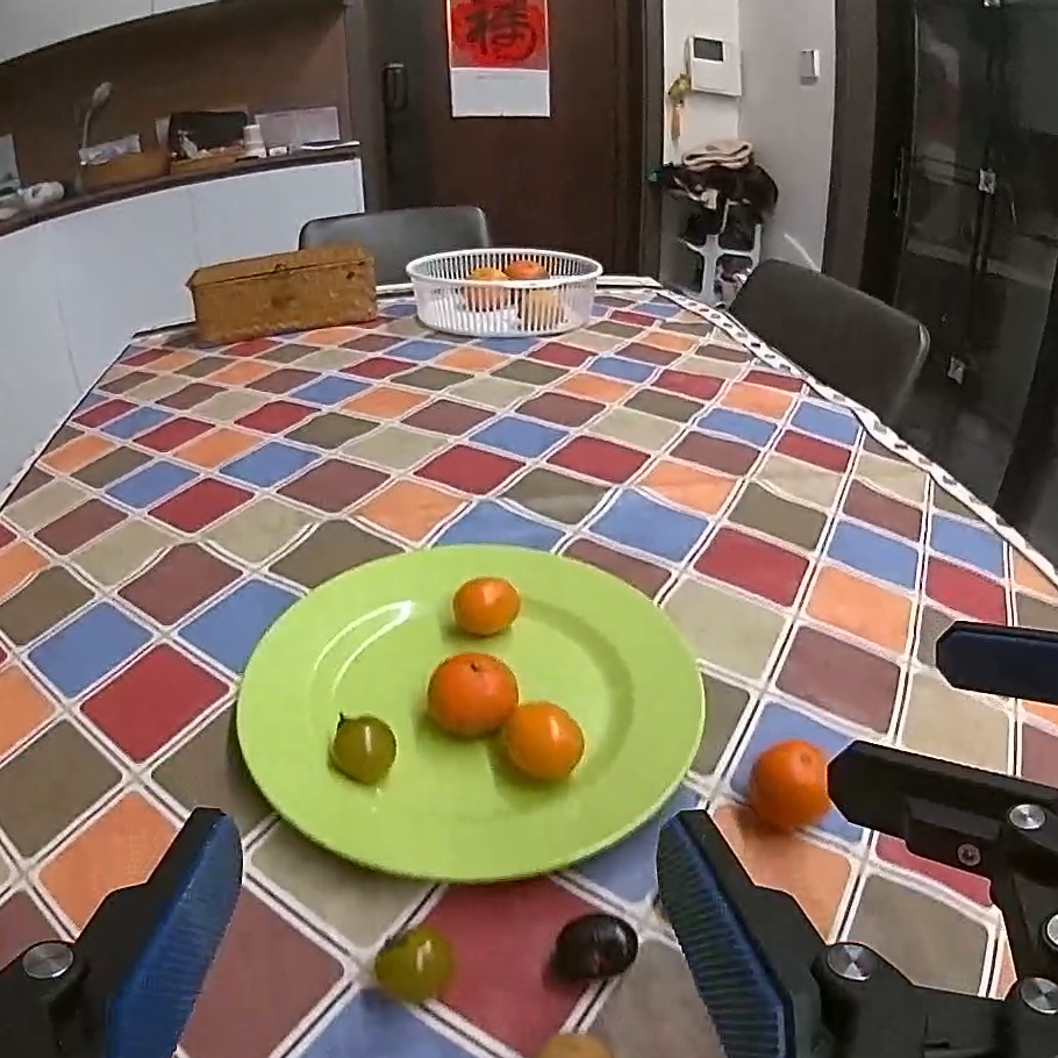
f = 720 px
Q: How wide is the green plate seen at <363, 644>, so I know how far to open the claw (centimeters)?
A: 21.5 cm
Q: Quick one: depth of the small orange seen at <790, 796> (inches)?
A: 10.5 in
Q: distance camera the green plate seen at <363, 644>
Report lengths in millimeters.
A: 377 mm
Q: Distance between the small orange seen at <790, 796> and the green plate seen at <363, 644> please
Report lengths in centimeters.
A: 22.5 cm
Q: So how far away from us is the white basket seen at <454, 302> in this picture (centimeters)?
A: 81.7 cm
